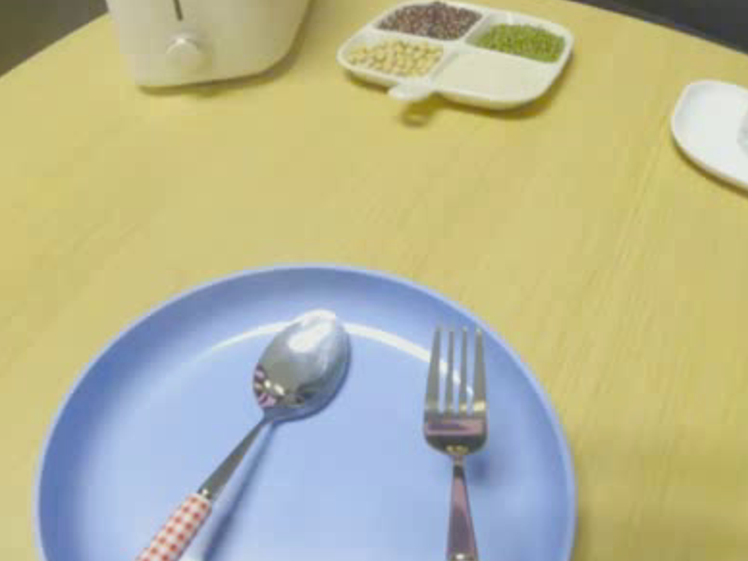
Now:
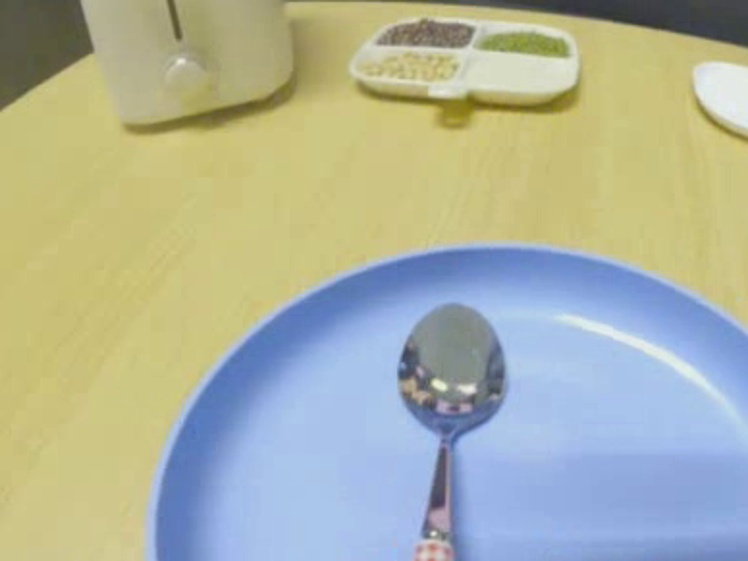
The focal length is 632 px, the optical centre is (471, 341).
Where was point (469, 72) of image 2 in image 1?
[446, 69]
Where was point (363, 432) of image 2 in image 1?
[211, 415]
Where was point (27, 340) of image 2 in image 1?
[9, 287]
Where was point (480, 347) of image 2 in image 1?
[319, 359]
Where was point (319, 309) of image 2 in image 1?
[202, 310]
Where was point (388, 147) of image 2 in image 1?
[346, 138]
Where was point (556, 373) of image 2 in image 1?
[385, 393]
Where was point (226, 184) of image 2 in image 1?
[195, 162]
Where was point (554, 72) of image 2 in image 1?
[530, 78]
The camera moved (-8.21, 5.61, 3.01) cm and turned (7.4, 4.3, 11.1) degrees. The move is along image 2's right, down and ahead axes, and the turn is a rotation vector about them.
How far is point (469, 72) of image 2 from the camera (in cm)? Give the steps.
Match in image 1: (446, 69)
Lens distortion: too large to triangulate
Depth by eye ≈ 39.7 cm
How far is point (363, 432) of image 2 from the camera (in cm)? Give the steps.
Match in image 1: (211, 415)
Lens distortion: too large to triangulate
Depth by eye ≈ 20.9 cm
